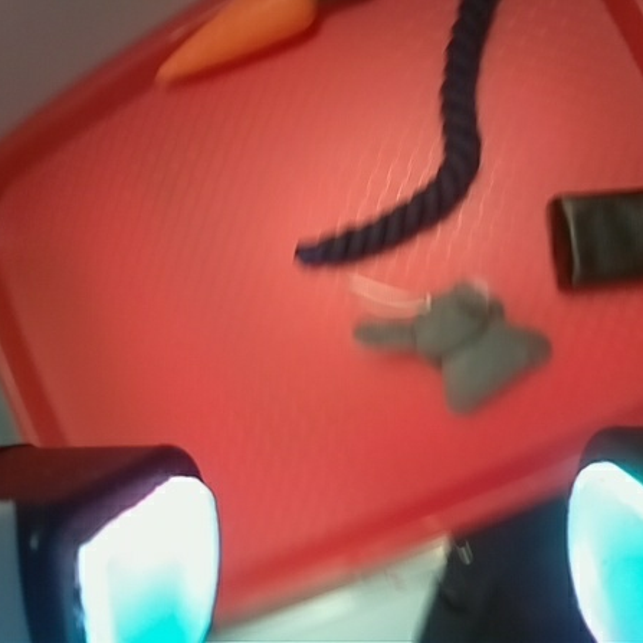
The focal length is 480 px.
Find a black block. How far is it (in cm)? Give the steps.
Position in the image: (609, 239)
Edges: (602, 192), (614, 284)
Span in pixels = sqrt((614 - 602)**2 + (284 - 192)**2) = 93 px
Real span ~ 4.3 cm
Depth = focal length * real span / span in pixels = 480 * 4.3 / 93 = 22.2 cm
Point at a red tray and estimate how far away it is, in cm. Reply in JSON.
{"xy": [108, 312], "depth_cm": 27.2}
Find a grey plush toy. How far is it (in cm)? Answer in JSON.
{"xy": [461, 340], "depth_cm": 21.7}
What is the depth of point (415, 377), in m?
0.248
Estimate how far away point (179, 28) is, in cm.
24.3
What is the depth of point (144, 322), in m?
0.269
